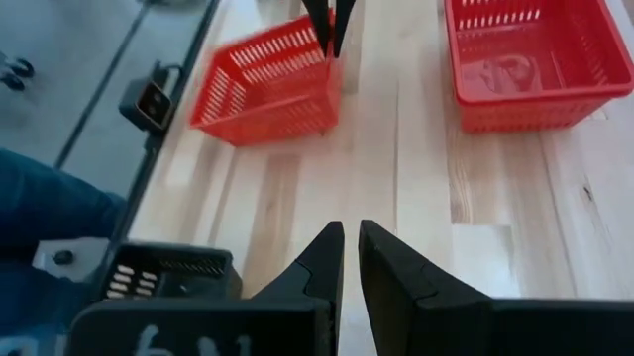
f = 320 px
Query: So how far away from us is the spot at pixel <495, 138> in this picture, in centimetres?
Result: about 29.0 centimetres
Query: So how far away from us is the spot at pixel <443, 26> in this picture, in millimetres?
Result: about 370 millimetres
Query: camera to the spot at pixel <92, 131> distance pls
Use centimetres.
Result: about 181.9 centimetres
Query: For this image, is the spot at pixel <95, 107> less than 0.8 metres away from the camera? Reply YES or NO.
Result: NO
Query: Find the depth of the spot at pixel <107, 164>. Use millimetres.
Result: about 1659 millimetres
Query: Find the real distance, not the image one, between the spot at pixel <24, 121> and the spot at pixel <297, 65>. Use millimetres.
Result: about 2472 millimetres
